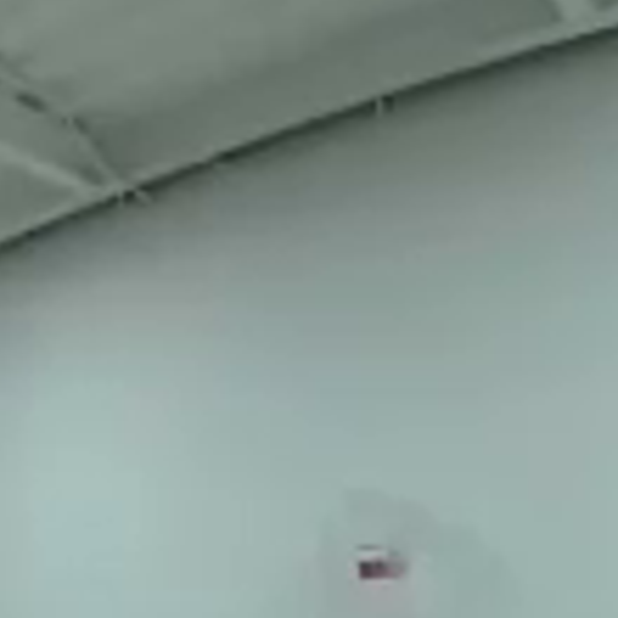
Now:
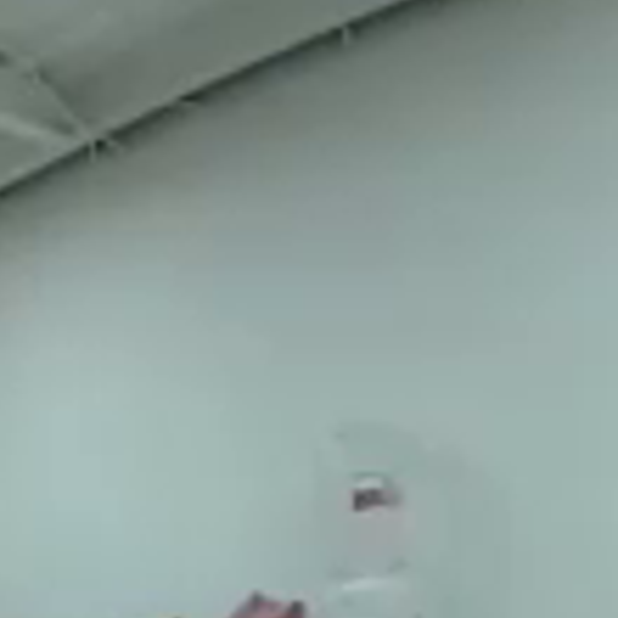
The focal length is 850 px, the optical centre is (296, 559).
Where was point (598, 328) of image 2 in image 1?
[611, 414]
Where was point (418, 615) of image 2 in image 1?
out of view
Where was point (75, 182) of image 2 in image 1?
[104, 230]
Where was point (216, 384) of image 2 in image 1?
[228, 442]
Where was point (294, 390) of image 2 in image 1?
[307, 454]
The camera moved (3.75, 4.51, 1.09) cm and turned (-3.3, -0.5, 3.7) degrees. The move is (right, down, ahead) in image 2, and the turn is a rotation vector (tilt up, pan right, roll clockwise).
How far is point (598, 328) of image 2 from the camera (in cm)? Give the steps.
In image 1: (611, 414)
Lens distortion: too large to triangulate
Depth by eye ≈ 228.6 cm
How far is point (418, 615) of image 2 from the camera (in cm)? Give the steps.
In image 1: out of view, so can't triangulate
Depth by eye ≈ 235.5 cm
